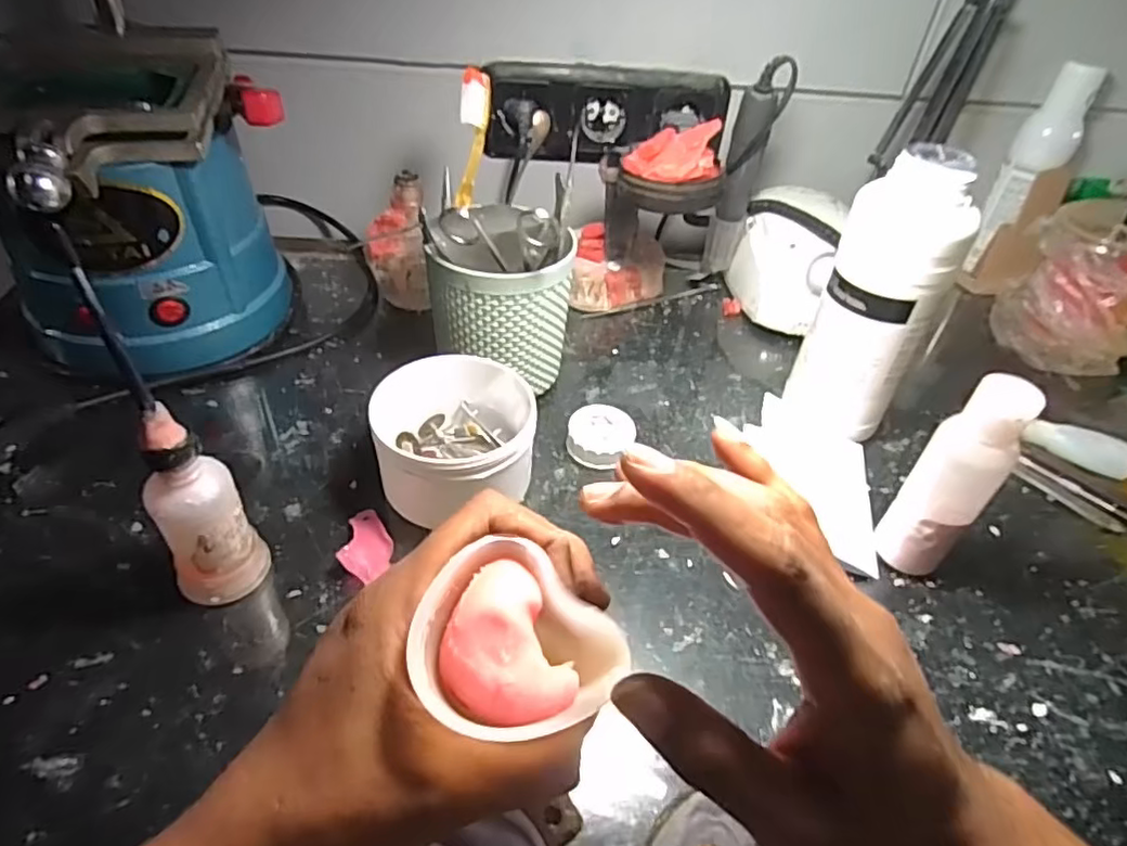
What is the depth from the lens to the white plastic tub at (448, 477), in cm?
38.9
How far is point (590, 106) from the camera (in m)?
0.571
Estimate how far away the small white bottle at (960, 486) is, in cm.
34.9
